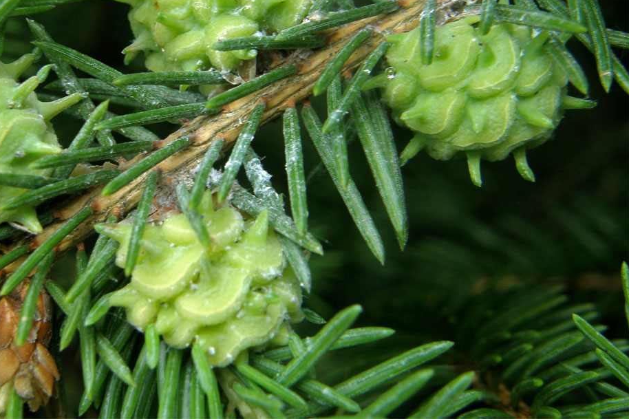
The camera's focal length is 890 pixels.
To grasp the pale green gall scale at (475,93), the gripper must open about 1.8 cm.
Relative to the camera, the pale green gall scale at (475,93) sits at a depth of 7.4 cm.
